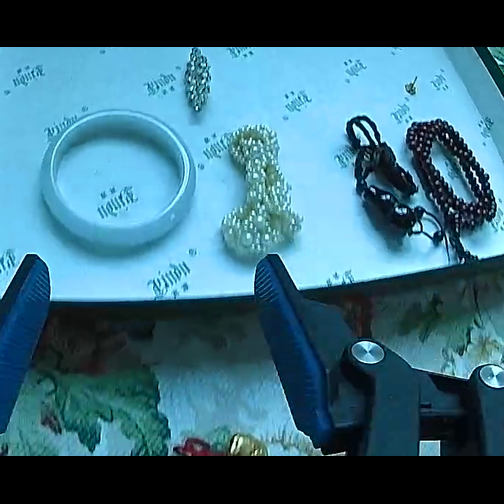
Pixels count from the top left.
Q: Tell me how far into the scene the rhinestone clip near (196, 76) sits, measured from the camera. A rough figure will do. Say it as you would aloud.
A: two hundred twenty-one millimetres
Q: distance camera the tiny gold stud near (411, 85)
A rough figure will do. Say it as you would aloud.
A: two hundred seventy-three millimetres
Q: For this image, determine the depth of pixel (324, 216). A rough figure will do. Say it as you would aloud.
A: two hundred seventeen millimetres
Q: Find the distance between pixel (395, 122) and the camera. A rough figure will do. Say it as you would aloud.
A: two hundred fifty-seven millimetres
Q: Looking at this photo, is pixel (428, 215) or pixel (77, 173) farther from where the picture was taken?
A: pixel (428, 215)
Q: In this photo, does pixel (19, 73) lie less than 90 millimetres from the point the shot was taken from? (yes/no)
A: no
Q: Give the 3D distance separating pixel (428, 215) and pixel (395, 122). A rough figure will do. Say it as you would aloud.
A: sixty-two millimetres
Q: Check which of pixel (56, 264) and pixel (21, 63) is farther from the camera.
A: pixel (21, 63)
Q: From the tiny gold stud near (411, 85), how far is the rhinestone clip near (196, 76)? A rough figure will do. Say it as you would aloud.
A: one hundred forty-eight millimetres
